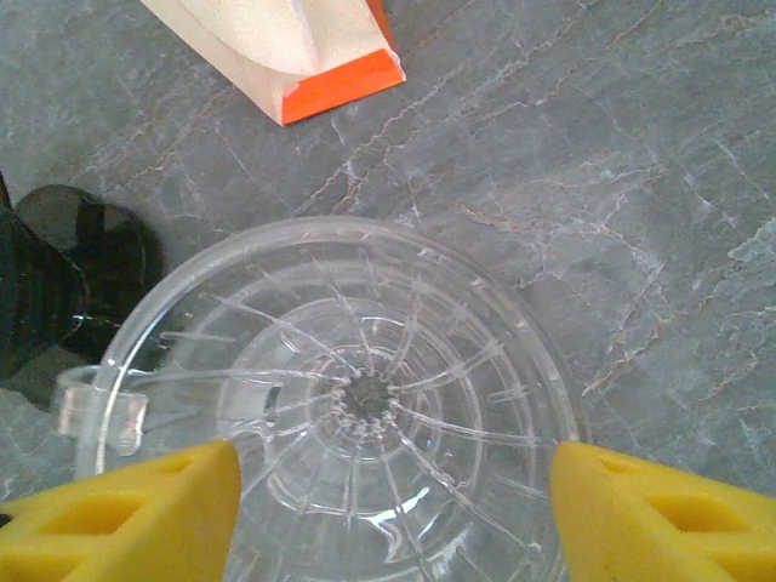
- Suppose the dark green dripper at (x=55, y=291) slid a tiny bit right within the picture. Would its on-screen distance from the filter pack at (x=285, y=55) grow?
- no
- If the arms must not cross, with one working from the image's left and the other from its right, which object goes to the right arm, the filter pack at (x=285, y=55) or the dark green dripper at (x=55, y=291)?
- the filter pack
